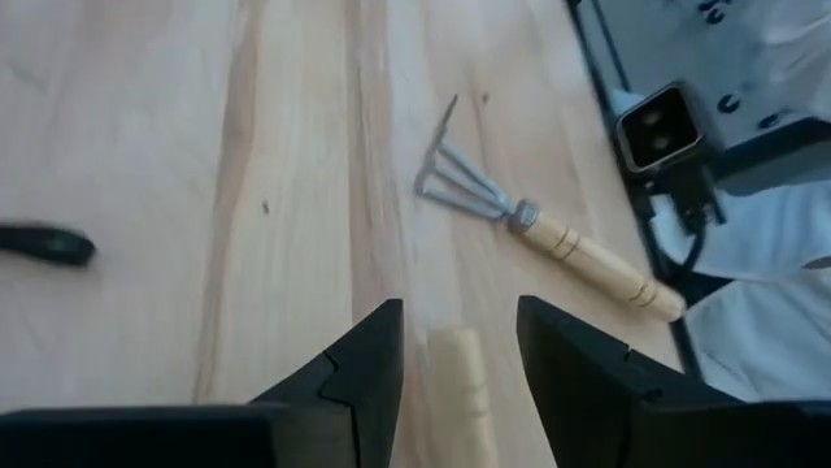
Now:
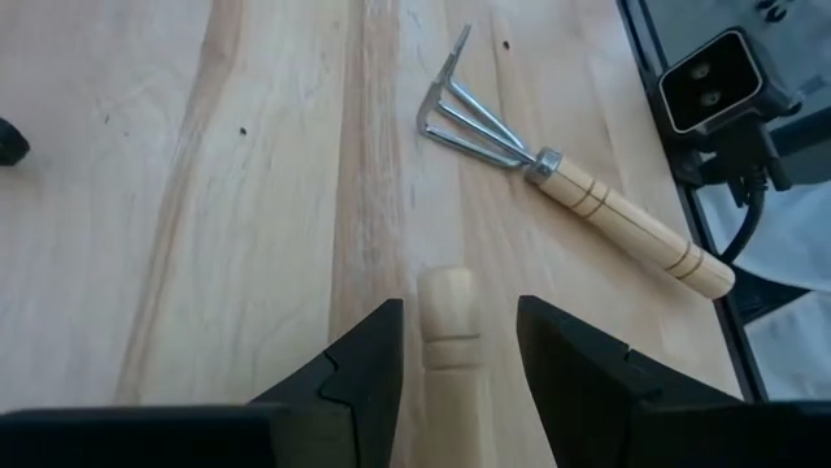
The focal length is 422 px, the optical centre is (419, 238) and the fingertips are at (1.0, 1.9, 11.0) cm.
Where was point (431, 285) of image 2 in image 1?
[442, 341]
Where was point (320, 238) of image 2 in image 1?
[340, 301]
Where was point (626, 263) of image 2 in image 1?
[595, 296]
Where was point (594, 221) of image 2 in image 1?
[568, 262]
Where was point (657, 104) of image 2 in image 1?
[617, 142]
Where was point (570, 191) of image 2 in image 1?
[547, 239]
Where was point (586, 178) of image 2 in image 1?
[560, 228]
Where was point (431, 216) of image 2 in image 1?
[431, 270]
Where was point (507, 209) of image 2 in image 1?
[493, 257]
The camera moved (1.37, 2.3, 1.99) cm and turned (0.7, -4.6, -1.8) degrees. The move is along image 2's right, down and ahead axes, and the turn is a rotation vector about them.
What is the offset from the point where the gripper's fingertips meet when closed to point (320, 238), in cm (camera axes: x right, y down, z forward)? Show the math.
In image 1: (340, 301)
Lens distortion: small
Corrected for the turn = (340, 301) rotated by (-0.7, 4.6, 1.8) degrees = (373, 304)
Disparity in y = 304 - 238 = 66 px
Pixels from centre = 304 - 238 = 66 px
Depth = (focal length * move down - pixels from centre * move ahead) / disparity = (422 * 2.3 - 66 * 1.99) / 66 = (970.6 - 131.34) / 66 = 839.26 / 66 = 12.7 cm
Right of the camera = (x - centre x) * depth / focal length = (320 - 419) * 12.7 / 422 = -3.0 cm
Down from the camera = (y - centre y) * depth / focal length = (238 - 238) * 12.7 / 422 = 0.0 cm
Offset = (right, down, depth) - fingertips = (-3.0, 0.0, 12.7) - (1.0, 1.9, 11.0) = (-4.0, -1.9, 1.7) cm
Is that point where the fingertips would close? no
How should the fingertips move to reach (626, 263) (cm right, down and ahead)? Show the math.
In image 1: (595, 296)
Lens distortion: small
Corrected for the turn = (595, 296) rotated by (-0.7, 4.6, 1.8) degrees = (635, 310)
Disparity in y = 310 - 263 = 47 px
Pixels from centre = 310 - 238 = 72 px
Depth = (focal length * move down - pixels from centre * move ahead) / disparity = (422 * 2.3 - 72 * 1.99) / 47 = (970.6 - 143.28) / 47 = 827.32 / 47 = 17.6 cm
Right of the camera = (x - centre x) * depth / focal length = (626 - 419) * 17.6 / 422 = 8.6 cm
Down from the camera = (y - centre y) * depth / focal length = (263 - 238) * 17.6 / 422 = 1.0 cm
Offset = (right, down, depth) - fingertips = (8.6, 1.0, 17.6) - (1.0, 1.9, 11.0) = (7.6, -0.9, 6.6) cm
Is that point where the fingertips would close? no
